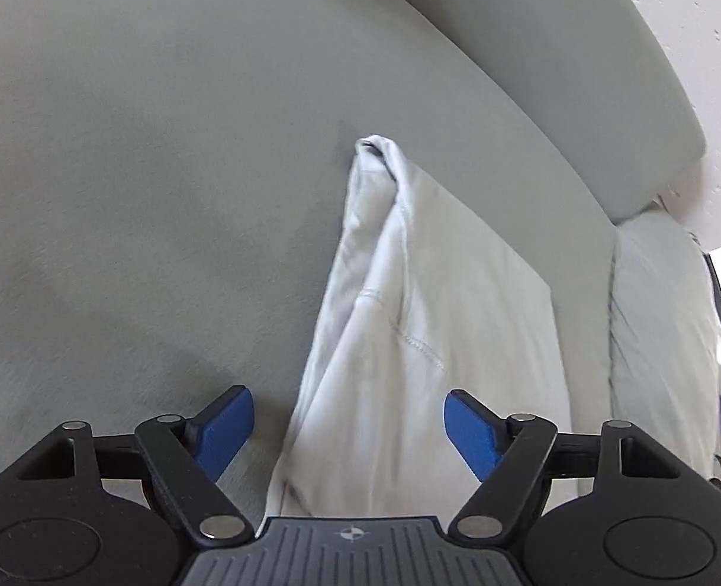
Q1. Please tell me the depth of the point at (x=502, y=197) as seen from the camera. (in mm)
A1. Close to 386 millimeters.

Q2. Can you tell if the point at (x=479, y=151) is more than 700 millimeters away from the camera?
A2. nope

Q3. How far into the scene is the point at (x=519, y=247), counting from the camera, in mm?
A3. About 377 millimeters.

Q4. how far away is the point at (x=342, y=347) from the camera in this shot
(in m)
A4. That's 0.18 meters.

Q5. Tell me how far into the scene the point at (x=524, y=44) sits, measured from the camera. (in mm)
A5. Roughly 488 millimeters.

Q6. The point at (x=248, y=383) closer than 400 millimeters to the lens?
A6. yep

